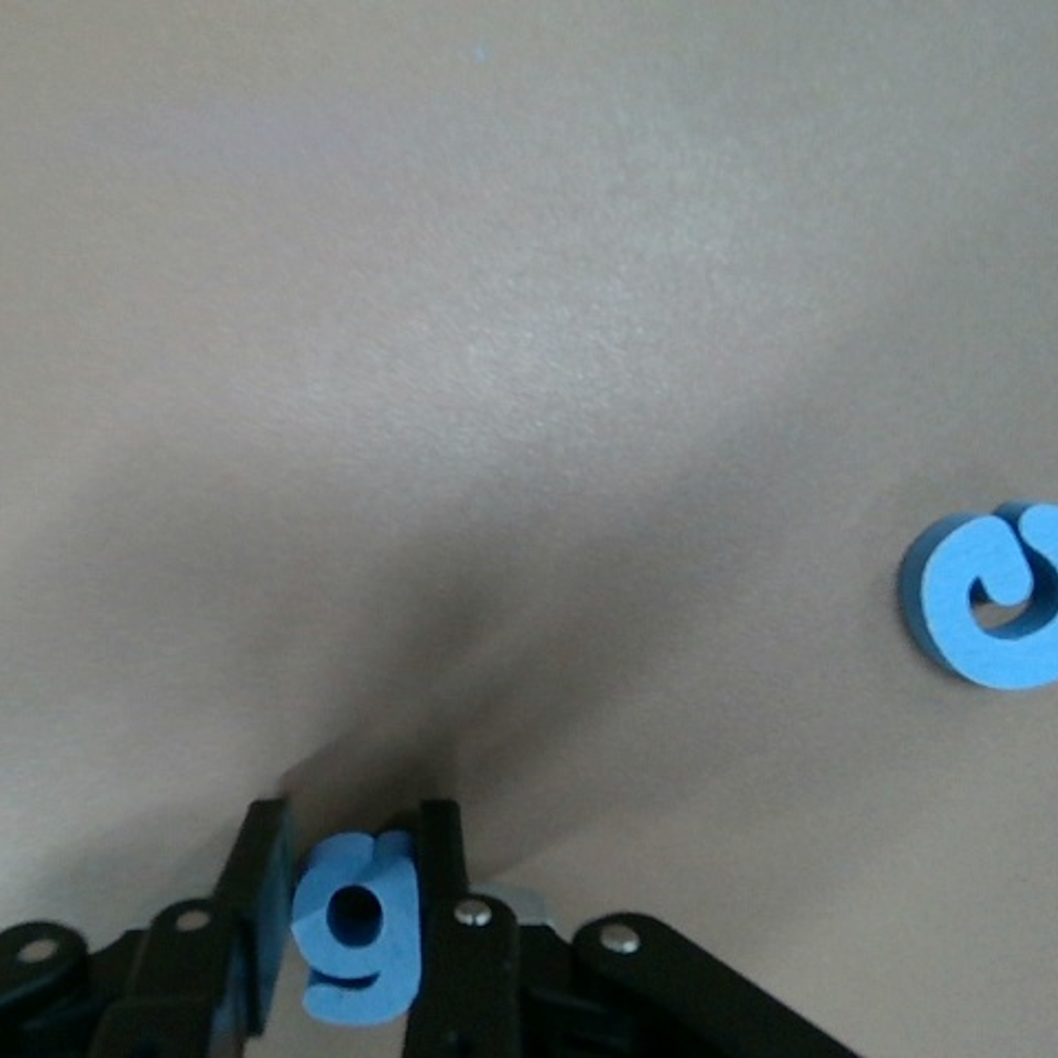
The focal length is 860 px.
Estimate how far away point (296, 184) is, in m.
0.153
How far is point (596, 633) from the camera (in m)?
0.155
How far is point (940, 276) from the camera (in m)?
0.149
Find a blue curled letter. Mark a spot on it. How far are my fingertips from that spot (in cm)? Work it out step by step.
Where the fingertips would meet: pixel (354, 843), depth ≈ 16.4 cm
Blue curled letter: pixel (1026, 552), depth ≈ 14.6 cm
Ahead = object depth − fingertip depth = 14.6 − 16.4 = -1.8 cm
Right of the fingertips ≈ 11.7 cm
Down from the fingertips ≈ -5.6 cm
Distance = √(ahead² + right² + down²) = √((-1.8)² + 11.7² + (-5.6)²) = 13.1 cm
